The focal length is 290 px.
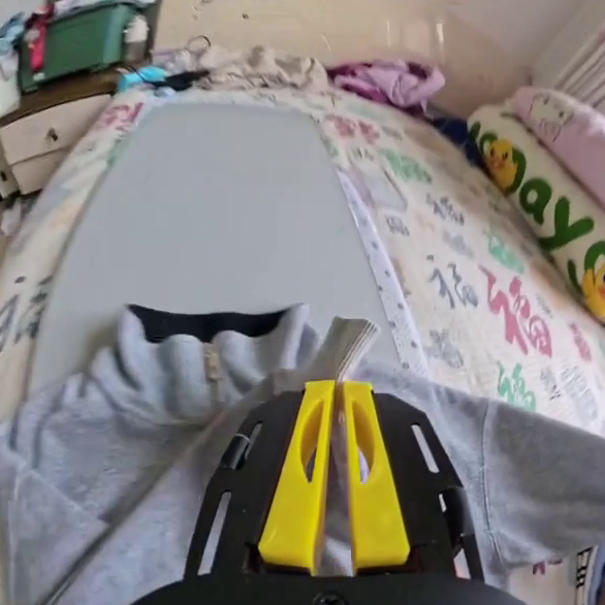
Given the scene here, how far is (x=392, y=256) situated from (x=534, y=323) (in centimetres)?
35.8

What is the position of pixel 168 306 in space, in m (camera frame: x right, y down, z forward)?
(-0.153, -0.002, 0.320)

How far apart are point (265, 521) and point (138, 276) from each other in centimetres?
34.9

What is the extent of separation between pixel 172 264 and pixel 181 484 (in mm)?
257

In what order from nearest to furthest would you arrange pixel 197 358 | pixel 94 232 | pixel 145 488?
pixel 145 488, pixel 197 358, pixel 94 232

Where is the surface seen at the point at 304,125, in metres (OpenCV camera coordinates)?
(-0.007, -0.475, 0.720)

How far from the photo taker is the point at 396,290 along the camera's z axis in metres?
0.421

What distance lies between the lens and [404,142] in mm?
851

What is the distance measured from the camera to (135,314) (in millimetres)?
285

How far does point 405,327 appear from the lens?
38.2 centimetres

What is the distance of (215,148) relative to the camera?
0.551 metres

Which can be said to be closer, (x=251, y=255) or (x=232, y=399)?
(x=232, y=399)

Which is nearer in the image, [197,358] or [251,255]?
[197,358]

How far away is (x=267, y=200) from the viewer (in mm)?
473

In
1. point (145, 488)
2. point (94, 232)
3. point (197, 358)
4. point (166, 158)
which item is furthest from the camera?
point (166, 158)

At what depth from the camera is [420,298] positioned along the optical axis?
0.428 meters

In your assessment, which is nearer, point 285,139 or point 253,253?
point 253,253

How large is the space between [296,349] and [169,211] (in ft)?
0.979

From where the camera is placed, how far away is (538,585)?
0.593 ft

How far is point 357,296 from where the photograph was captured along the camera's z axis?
39.0cm

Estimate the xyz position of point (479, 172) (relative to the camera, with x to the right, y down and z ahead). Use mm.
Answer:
(645, -539, 953)

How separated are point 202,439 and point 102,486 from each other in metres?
0.109

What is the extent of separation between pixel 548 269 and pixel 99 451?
3.566 ft
